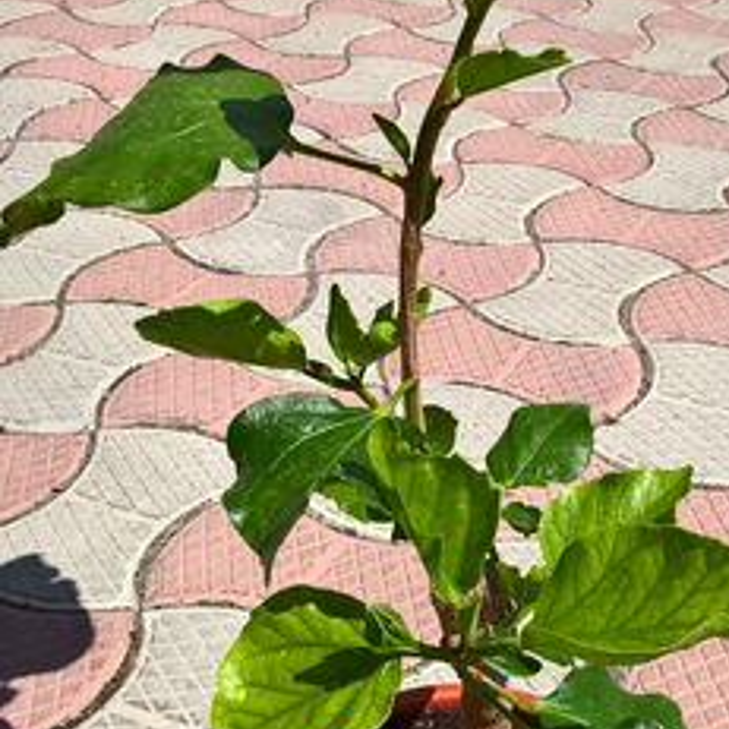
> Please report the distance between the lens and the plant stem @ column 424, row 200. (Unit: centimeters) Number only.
90.7
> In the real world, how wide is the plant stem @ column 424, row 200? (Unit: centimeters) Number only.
1.1
